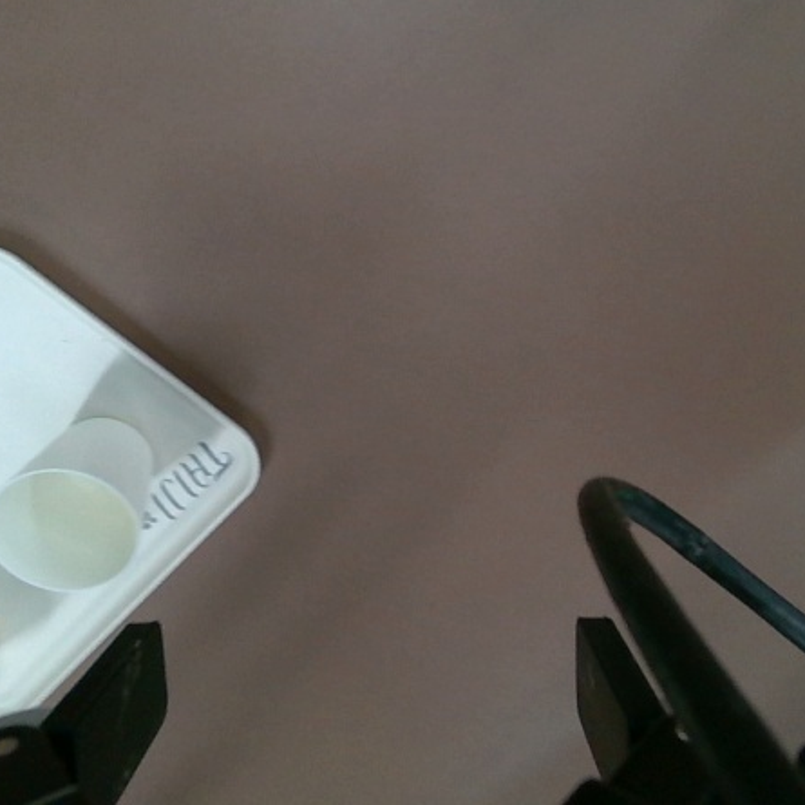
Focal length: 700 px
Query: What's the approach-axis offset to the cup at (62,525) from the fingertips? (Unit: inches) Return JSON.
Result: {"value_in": 8.0}
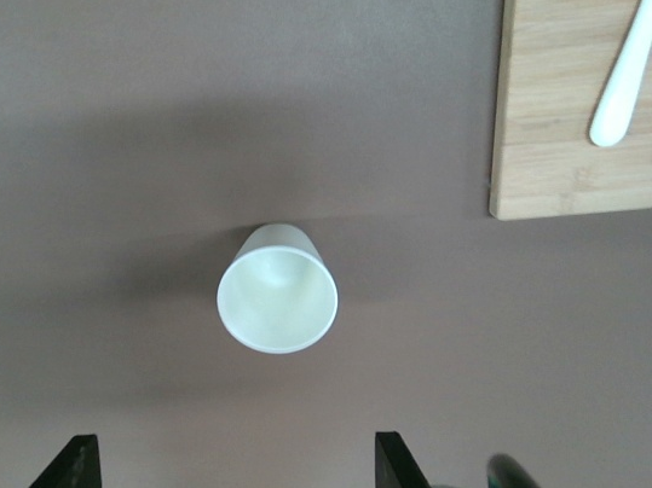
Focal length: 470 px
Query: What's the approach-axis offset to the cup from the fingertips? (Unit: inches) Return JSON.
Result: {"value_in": 8.1}
